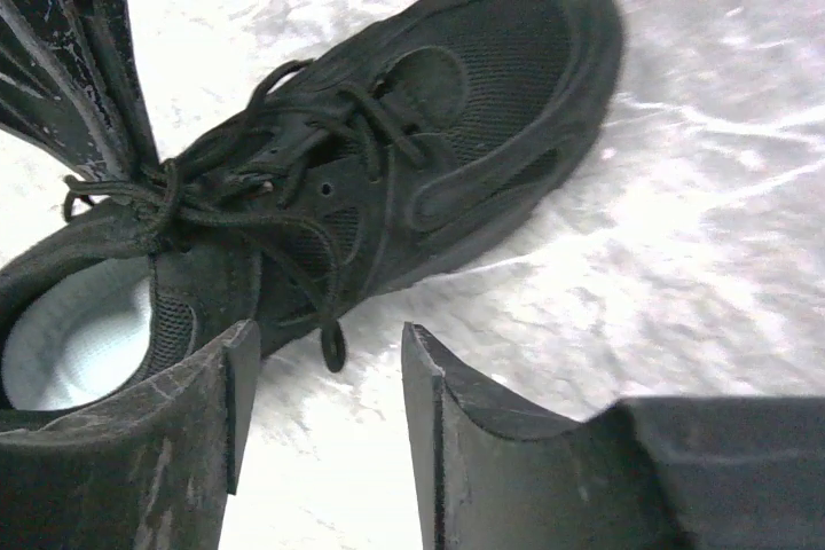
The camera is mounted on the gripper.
Which direction would be a mistaken instruction for sliding from the pale insole at x=75, y=350 over to the shoe at x=399, y=143 in this image, left or right?
[A] left [B] right
Answer: A
Which direction would be a mistaken instruction for sliding from the shoe at x=399, y=143 over to the pale insole at x=75, y=350 in this image, left or right?
[A] left [B] right
Answer: B
